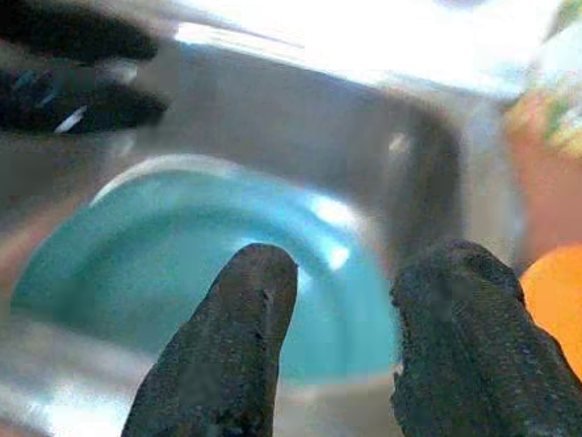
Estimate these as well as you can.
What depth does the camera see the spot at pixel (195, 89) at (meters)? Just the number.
0.512
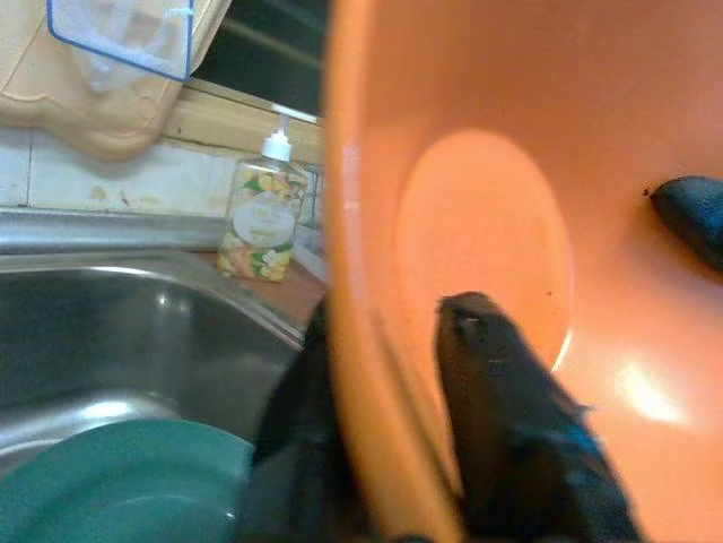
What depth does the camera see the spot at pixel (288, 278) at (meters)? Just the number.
0.537
